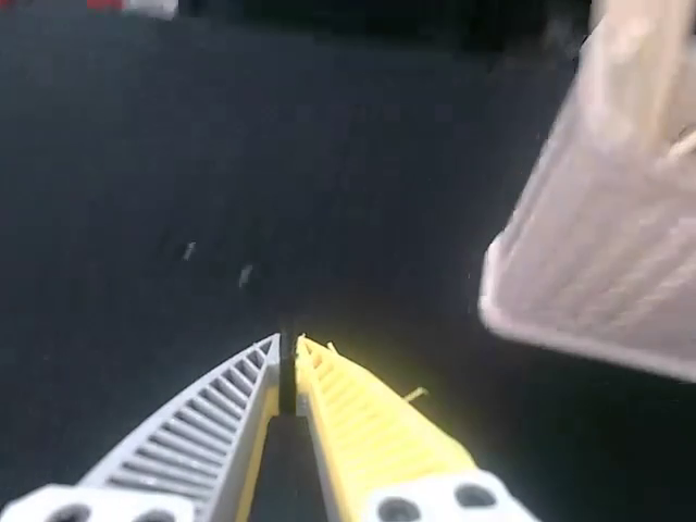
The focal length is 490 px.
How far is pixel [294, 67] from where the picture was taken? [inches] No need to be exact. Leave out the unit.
15
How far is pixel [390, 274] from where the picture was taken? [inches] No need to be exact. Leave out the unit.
12
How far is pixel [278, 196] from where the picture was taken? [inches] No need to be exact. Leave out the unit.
13
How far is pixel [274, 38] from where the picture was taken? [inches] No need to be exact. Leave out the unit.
16
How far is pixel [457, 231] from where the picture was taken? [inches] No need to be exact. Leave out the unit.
12
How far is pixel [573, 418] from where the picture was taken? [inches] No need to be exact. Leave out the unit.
10
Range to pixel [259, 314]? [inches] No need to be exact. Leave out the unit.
11
